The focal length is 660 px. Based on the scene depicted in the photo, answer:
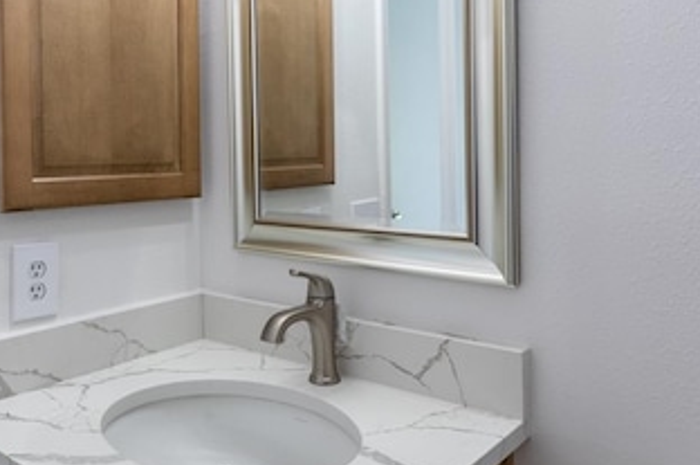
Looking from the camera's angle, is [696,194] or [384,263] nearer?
[696,194]

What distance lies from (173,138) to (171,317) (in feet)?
1.16

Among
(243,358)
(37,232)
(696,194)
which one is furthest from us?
(243,358)

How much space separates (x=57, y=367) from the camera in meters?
1.07

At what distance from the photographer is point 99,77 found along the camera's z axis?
41.7 inches

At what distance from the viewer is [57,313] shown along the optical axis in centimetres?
108

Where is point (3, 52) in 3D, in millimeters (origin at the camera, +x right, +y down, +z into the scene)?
(-533, -274, 911)

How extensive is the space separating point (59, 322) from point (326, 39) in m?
0.68

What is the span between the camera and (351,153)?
1153 mm

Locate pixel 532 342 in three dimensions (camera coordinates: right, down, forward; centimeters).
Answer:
(24, 15, 100)

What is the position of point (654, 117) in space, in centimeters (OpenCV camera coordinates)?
(36, -15, 88)

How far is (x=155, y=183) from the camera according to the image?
118cm

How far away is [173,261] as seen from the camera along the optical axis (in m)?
1.30

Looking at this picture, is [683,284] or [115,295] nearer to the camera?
[683,284]

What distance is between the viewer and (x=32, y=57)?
95 cm

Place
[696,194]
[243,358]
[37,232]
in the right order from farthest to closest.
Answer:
[243,358], [37,232], [696,194]

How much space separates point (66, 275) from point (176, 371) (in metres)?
0.26

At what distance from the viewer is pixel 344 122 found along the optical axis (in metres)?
1.15

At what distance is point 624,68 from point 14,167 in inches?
34.4

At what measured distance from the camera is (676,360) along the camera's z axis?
35.5 inches

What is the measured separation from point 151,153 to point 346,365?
0.51 meters

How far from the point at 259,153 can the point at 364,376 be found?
0.44 metres
